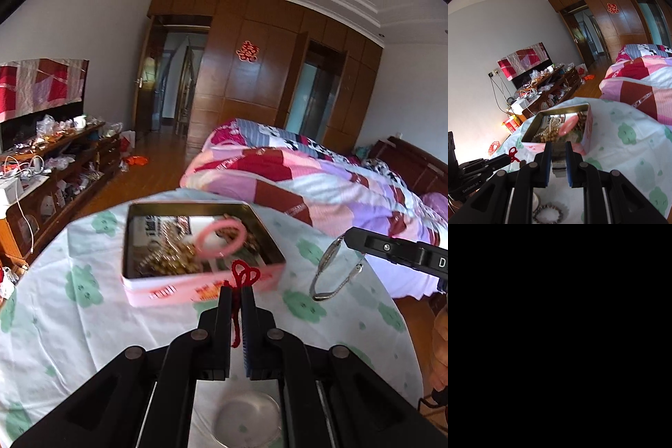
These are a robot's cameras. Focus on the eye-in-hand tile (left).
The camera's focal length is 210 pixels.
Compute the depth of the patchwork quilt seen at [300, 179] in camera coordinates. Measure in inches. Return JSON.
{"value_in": 30.6}
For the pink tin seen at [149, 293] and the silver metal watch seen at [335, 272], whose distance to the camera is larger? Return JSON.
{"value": "silver metal watch"}
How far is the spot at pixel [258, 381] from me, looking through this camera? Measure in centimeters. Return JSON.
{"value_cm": 16.7}
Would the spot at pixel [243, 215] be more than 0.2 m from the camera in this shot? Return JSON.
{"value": true}
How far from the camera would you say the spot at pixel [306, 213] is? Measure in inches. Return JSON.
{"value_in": 23.5}
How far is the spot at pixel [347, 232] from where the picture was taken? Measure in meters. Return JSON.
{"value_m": 0.163}
